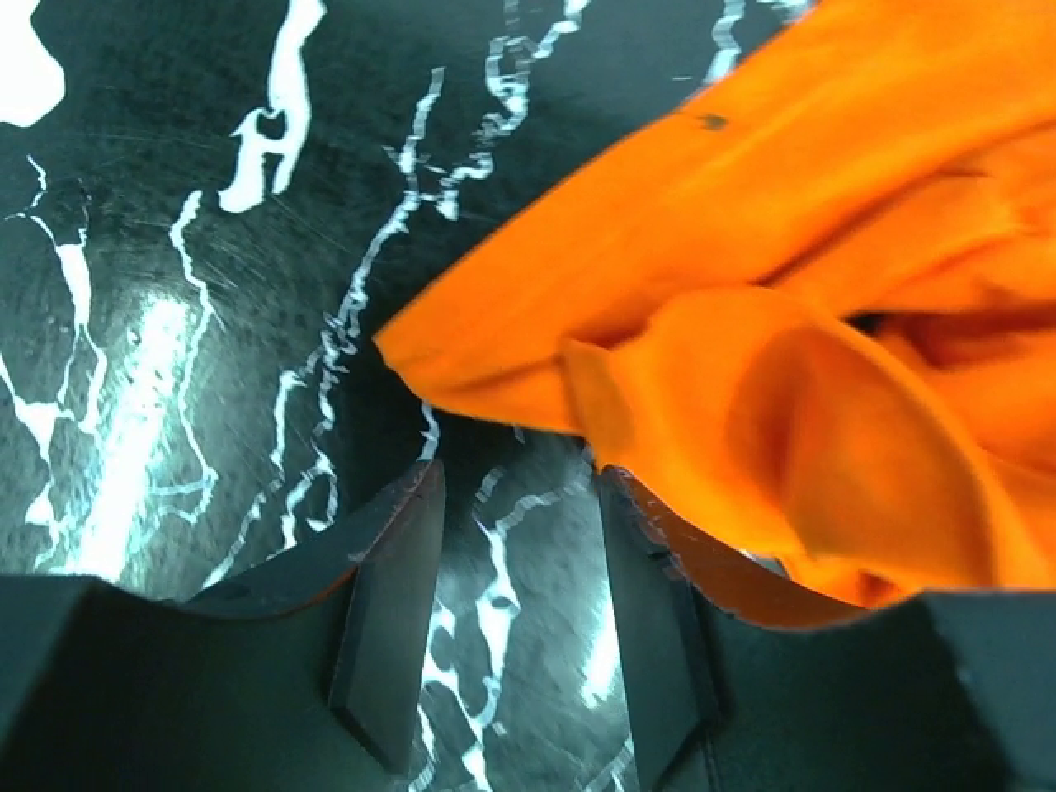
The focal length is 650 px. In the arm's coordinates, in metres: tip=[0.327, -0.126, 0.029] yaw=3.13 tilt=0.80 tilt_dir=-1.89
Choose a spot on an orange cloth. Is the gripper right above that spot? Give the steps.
Orange cloth: pixel (654, 314)
Where the gripper would land: (500, 467)
Offset right in the picture: about 0.035 m
Offset up in the picture: about 0.040 m
Picture right, in the arm's axes = (cos(yaw), sin(yaw)) = (cos(3.13), sin(3.13)) = (-1.000, 0.012)
Picture up, in the arm's axes = (-sin(yaw), cos(yaw)) = (-0.012, -1.000)
Move = offset right * picture right + offset up * picture up = 0.035 * (-1.000, 0.012) + 0.040 * (-0.012, -1.000) = (-0.035, -0.040) m
Target = tip + move = (0.327, -0.126) + (-0.035, -0.040) = (0.292, -0.166) m
Distance to move = sqrt((-0.035)^2 + (-0.040)^2) = 0.053 m
Lined up (within 0.02 m)? 0.053 >= 0.02, so no
